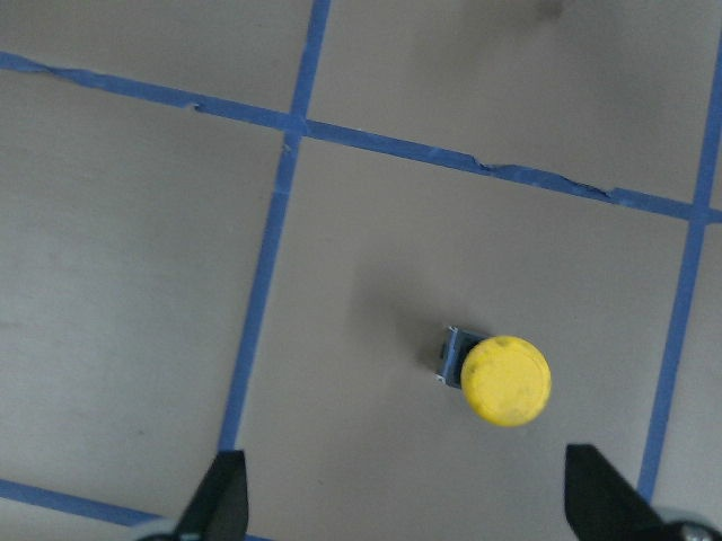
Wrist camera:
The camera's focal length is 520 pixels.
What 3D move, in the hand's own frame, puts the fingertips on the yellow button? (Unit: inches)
right: 1.8 in / up: 0.4 in / forward: 2.3 in
